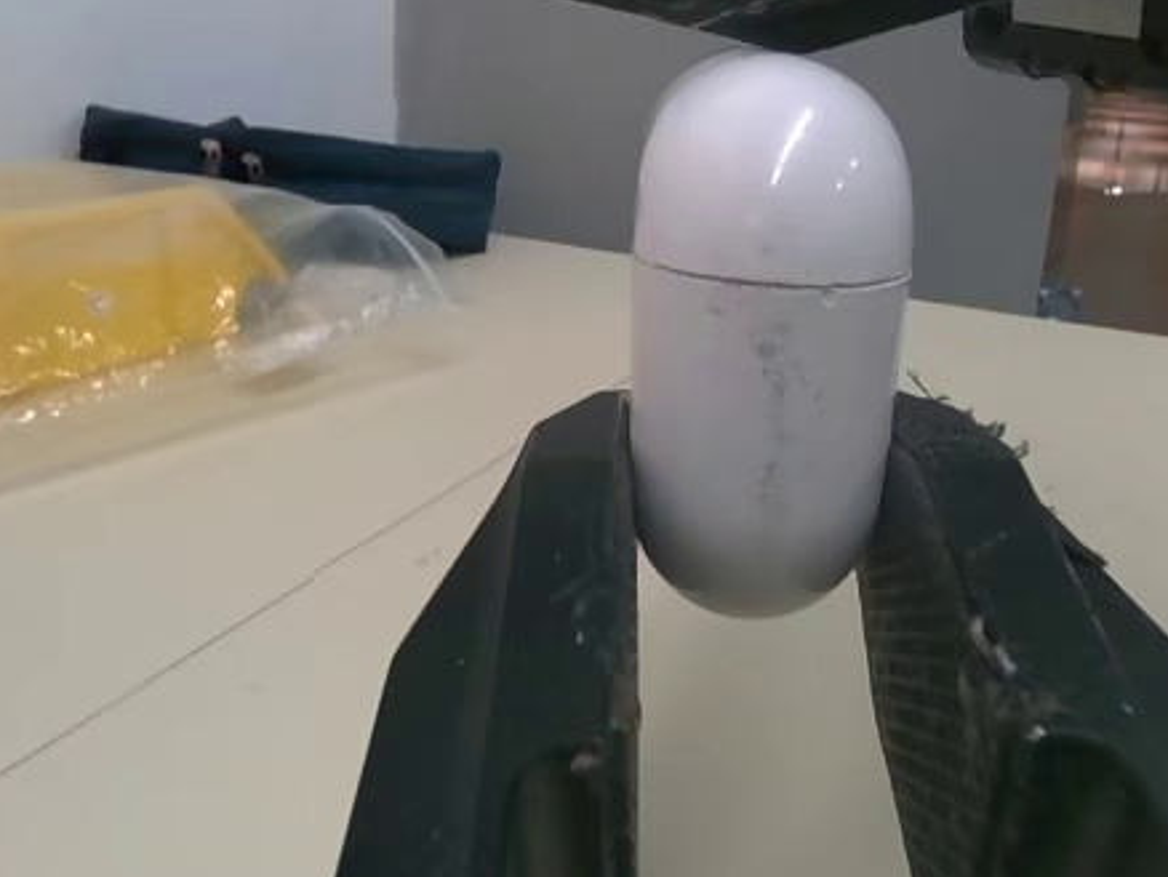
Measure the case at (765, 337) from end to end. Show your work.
Physical span ≈ 4.3 cm
Edge pixels: (747, 617), (784, 56)
Apparent span = sqrt((784 - 747)^2 + (617 - 56)^2) = 562 px
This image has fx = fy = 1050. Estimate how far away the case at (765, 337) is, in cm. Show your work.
Depth = focal length * physical span / apparent span = 1050 * 4.3 / 562 = 8.0 cm
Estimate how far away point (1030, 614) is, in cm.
6.4
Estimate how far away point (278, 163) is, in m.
0.665
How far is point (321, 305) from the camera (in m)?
0.490
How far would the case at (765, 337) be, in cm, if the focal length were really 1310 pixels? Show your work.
Depth = focal length * physical span / apparent span = 1310 * 4.3 / 562 = 10.0 cm
